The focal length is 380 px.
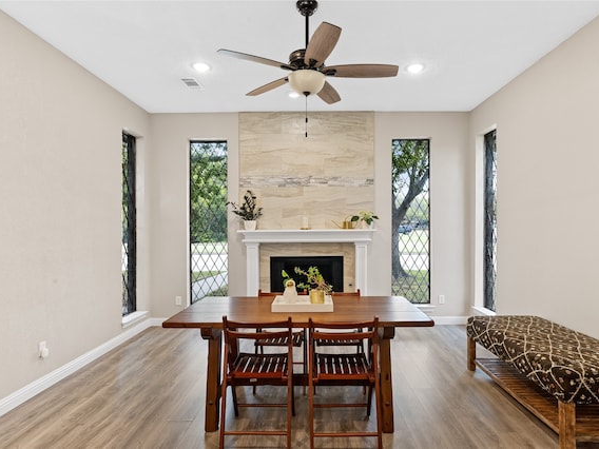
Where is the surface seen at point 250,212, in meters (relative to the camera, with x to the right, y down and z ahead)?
(-0.63, -0.16, 4.97)

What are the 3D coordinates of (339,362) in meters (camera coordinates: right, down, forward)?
(0.26, 0.88, 2.44)

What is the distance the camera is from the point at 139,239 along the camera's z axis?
4.96 meters

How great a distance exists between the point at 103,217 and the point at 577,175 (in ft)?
14.2

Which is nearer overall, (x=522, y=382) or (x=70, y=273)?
(x=522, y=382)

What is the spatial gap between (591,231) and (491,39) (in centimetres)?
166

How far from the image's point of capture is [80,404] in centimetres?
285

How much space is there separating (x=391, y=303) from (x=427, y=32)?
211 centimetres

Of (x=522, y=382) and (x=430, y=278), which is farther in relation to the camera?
(x=430, y=278)

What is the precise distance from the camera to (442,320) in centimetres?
496

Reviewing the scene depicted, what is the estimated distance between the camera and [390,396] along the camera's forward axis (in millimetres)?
2354

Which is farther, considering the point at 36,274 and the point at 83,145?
the point at 83,145

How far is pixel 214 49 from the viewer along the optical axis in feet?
10.6

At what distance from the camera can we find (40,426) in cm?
255

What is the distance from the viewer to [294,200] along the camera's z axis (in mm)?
5014

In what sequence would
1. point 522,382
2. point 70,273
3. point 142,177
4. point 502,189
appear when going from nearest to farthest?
point 522,382 < point 70,273 < point 502,189 < point 142,177

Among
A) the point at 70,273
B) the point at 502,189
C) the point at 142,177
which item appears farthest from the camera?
the point at 142,177

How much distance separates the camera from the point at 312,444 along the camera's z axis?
2098 millimetres

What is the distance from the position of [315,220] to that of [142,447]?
10.7ft

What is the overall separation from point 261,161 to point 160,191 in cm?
138

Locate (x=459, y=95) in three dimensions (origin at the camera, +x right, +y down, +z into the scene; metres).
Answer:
(1.83, -1.48, 4.29)

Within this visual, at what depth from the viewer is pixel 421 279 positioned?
16.7ft

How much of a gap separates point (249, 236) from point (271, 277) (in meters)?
0.62
